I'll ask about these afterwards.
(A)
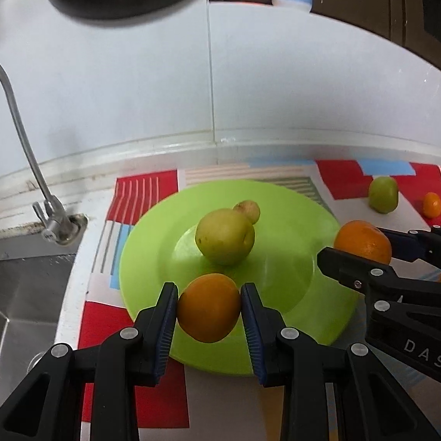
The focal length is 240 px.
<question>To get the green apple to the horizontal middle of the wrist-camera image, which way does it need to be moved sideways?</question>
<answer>left</answer>
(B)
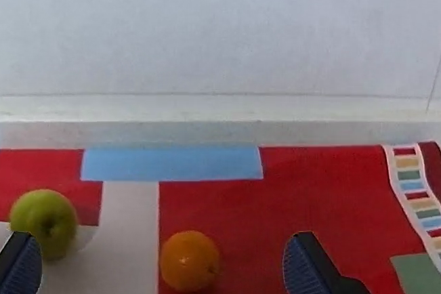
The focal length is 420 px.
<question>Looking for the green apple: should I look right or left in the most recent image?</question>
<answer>left</answer>
